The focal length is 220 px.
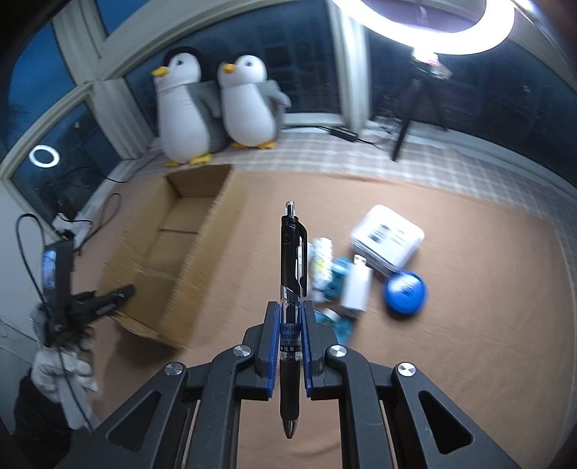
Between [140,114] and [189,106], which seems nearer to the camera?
[189,106]

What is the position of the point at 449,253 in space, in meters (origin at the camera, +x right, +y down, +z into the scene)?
(0.207, 0.005, 0.235)

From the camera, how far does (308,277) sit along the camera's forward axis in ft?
0.851

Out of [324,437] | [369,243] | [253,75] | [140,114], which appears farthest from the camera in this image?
[140,114]

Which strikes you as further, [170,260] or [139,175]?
[139,175]

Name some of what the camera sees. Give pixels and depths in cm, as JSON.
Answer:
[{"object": "white charger", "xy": [355, 289], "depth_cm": 20.6}, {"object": "tripod", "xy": [408, 117], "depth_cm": 28.6}, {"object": "black pen", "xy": [292, 259], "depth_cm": 12.3}]

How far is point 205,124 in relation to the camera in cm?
40.8

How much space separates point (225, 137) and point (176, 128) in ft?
0.395

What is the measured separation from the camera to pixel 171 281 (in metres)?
0.287

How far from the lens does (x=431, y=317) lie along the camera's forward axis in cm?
20.2

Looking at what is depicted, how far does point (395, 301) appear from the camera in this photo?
0.210 m

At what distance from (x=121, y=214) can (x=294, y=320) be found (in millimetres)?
545

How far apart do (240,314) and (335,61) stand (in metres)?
0.489

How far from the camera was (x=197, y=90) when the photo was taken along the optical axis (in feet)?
1.153

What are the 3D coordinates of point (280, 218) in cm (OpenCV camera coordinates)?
(-1.4, -4.5, 31.6)

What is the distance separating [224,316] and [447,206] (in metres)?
0.352

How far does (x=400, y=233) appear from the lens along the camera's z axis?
0.782 feet

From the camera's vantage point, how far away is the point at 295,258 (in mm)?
124
